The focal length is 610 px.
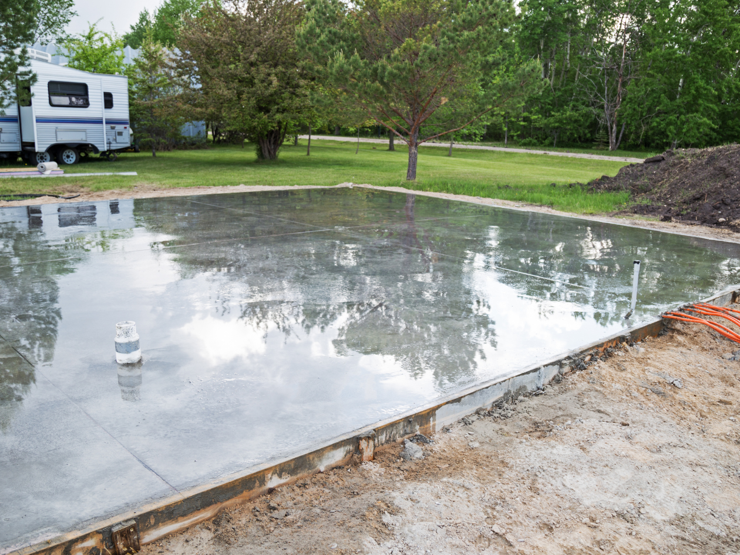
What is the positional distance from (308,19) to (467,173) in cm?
773

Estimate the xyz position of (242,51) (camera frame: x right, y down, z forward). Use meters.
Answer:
(-4.10, -7.29, 19.54)

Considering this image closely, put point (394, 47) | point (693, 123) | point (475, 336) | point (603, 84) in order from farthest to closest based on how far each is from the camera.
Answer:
1. point (603, 84)
2. point (693, 123)
3. point (394, 47)
4. point (475, 336)

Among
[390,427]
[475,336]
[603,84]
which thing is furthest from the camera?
[603,84]

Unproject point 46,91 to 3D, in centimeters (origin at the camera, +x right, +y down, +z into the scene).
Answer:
(-982, -565, 1843)

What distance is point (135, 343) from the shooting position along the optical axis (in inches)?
150

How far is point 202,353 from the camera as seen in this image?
4070 millimetres

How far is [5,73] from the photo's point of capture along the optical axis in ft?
47.6

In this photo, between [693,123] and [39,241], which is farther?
[693,123]

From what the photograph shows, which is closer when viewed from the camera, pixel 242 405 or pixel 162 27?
pixel 242 405

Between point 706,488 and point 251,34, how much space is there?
1967cm

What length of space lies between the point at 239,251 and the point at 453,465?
4.96m

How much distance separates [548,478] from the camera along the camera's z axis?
2.90 m

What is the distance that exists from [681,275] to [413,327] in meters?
3.82

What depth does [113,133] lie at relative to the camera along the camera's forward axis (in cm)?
2097

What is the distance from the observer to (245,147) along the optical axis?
113 ft

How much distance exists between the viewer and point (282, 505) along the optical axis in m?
2.64

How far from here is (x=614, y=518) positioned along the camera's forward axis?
2606mm

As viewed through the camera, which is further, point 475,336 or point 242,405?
point 475,336

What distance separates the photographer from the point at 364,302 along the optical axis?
536 cm

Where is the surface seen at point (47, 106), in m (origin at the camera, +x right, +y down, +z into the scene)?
(-9.76, -5.18, 18.36)

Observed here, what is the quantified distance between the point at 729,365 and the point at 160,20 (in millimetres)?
61318

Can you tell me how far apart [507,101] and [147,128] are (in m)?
18.9
